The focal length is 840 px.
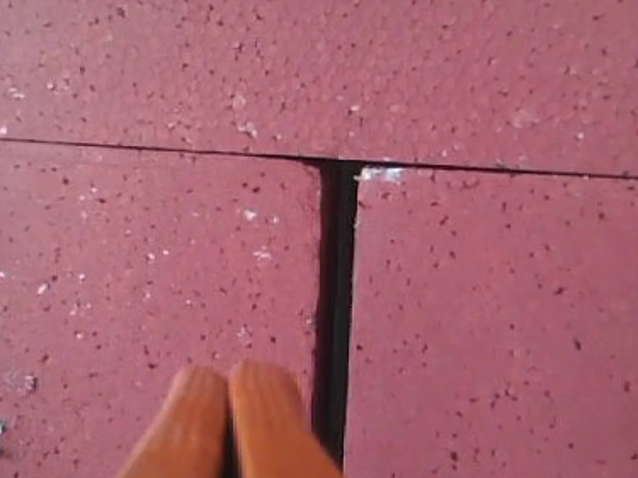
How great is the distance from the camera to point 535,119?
0.22 meters

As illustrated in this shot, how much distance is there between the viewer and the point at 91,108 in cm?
23.7

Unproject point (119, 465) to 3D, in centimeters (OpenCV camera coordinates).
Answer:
(-5.9, 6.7, 24.7)

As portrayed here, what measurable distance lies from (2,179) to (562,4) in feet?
0.53

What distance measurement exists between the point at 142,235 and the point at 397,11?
9.4 centimetres

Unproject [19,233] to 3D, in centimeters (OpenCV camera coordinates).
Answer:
(-9.0, -0.1, 24.5)

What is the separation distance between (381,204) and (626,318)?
0.07 meters

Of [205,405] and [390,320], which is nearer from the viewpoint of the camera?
[205,405]

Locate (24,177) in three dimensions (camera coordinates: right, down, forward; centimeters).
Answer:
(-8.8, -1.8, 24.3)

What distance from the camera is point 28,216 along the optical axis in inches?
9.59

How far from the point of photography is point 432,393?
0.23 metres

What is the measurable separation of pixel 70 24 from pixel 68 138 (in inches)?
1.30

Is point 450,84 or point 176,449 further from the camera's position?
point 450,84

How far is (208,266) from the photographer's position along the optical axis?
9.29 inches

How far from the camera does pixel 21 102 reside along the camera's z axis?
0.24 m

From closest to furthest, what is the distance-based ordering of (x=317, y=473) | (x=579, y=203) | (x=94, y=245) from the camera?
(x=317, y=473) → (x=579, y=203) → (x=94, y=245)

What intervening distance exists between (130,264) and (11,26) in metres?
0.08

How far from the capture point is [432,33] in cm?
22.0

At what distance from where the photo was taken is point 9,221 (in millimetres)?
245

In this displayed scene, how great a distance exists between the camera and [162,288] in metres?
0.24

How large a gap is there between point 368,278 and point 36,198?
0.10 m

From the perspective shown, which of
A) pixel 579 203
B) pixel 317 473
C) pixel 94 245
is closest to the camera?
pixel 317 473

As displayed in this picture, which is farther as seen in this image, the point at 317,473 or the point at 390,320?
the point at 390,320
